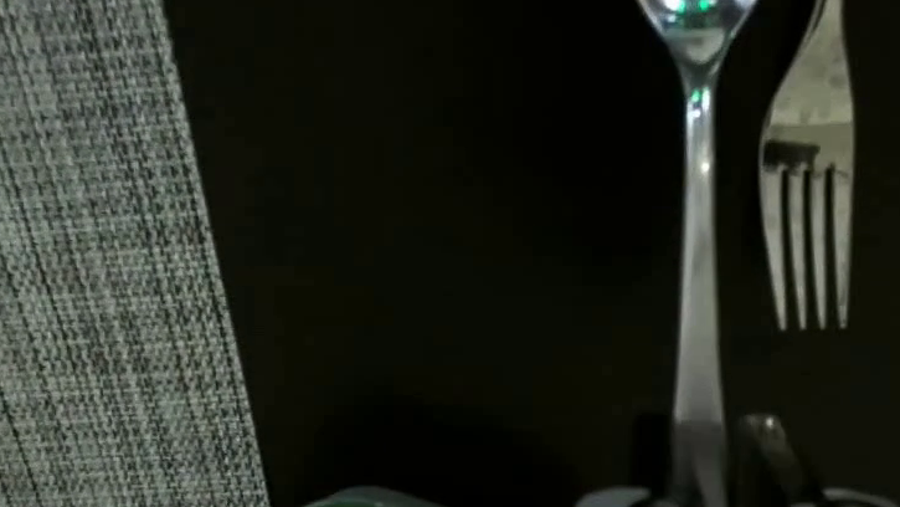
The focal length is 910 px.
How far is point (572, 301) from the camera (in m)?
0.239
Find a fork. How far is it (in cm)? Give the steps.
Pixel: (806, 155)
Edges: (766, 129), (853, 129)
Apparent size = 853 - 766 = 87 px
Actual size ≈ 2.1 cm
Distance = focal length × actual size / apparent size = 910 × 2.1 / 87 = 22.0 cm
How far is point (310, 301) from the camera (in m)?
0.238
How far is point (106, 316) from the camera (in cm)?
23.9
